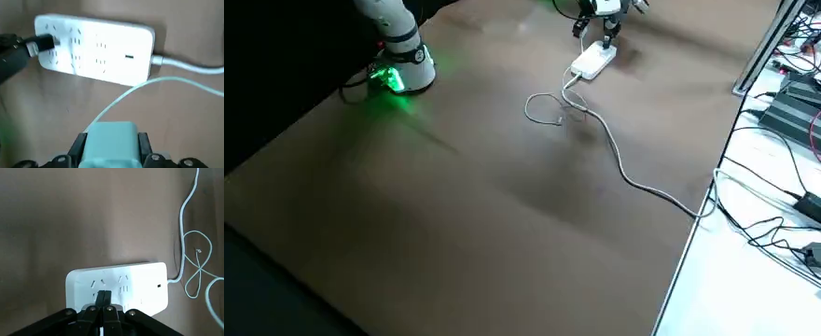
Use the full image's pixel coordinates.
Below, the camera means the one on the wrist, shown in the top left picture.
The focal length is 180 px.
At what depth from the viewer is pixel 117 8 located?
264mm

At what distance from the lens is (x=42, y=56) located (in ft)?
1.011

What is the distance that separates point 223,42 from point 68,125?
0.326 meters

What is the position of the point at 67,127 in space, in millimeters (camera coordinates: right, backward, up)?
(-93, -401, -91)

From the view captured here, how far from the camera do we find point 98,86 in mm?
333

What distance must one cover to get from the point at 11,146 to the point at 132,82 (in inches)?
15.35

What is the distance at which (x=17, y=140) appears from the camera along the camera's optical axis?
471 millimetres

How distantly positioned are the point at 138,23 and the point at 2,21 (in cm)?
24.3

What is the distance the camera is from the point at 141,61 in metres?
0.259

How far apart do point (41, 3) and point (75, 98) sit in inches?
6.89

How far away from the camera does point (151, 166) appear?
98mm

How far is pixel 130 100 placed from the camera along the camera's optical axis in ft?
1.070

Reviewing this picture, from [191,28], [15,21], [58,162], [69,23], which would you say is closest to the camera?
[58,162]

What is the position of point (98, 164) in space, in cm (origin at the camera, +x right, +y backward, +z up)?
(-0.9, -12.1, -5.1)

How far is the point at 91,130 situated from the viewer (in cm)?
15.1

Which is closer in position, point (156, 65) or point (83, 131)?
point (156, 65)

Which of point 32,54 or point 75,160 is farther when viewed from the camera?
point 32,54
